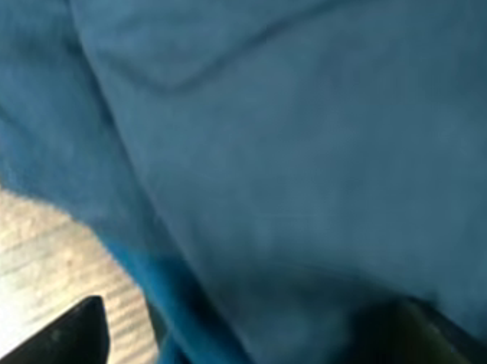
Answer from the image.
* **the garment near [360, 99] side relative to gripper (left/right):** right
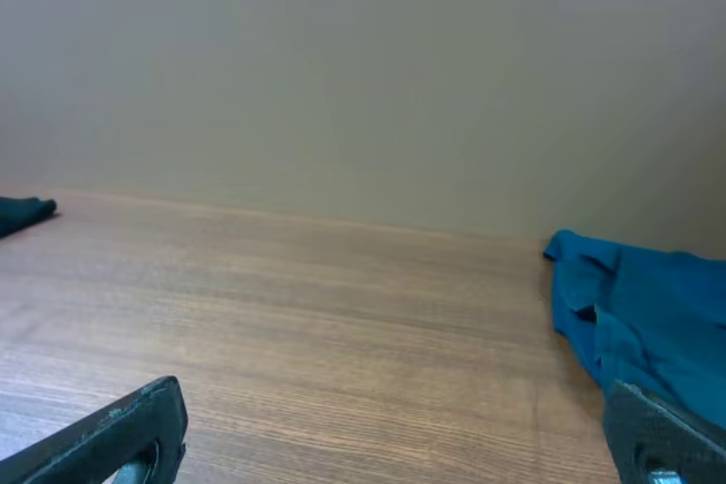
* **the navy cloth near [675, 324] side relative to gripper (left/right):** right
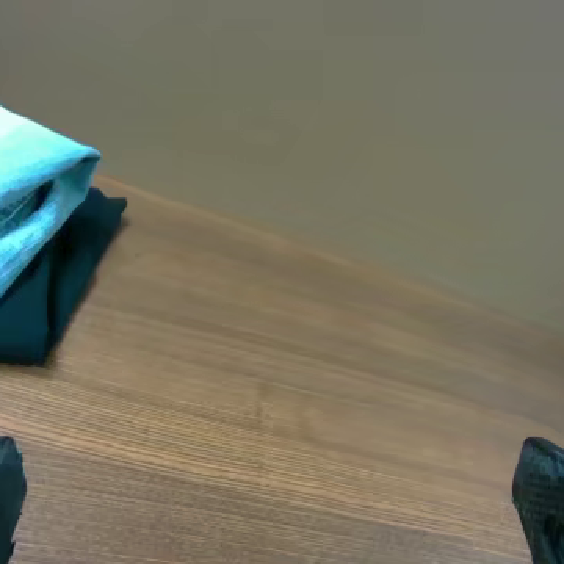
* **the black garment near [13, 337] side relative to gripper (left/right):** left
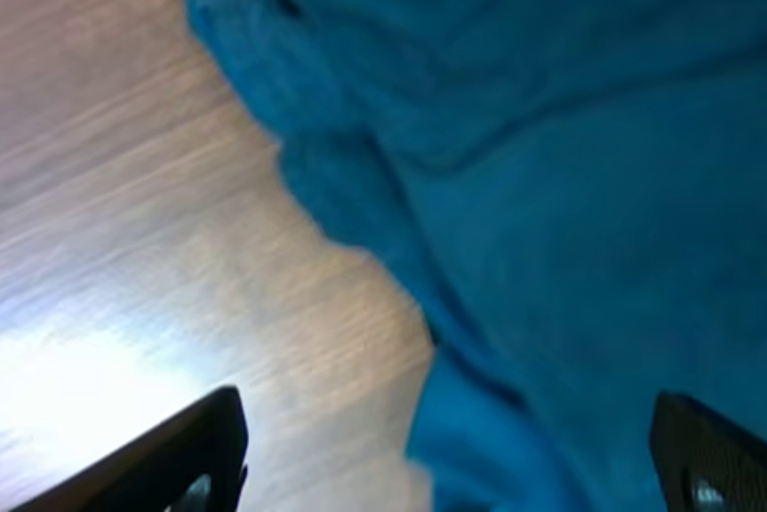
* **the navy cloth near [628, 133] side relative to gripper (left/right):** right
